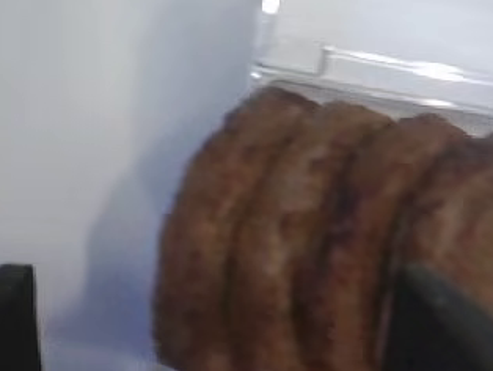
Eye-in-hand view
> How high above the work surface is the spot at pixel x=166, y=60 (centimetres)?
0.0
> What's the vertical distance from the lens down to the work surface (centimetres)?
27.4
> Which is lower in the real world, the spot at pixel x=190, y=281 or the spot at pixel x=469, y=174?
spot at pixel x=469, y=174
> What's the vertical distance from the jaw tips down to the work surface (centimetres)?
15.3
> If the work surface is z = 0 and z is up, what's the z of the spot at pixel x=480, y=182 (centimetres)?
6.0
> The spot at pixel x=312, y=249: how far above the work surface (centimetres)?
6.9
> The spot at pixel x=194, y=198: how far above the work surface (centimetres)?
8.1
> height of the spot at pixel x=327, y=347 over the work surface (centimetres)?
6.7
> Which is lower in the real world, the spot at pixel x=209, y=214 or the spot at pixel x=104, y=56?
spot at pixel x=104, y=56
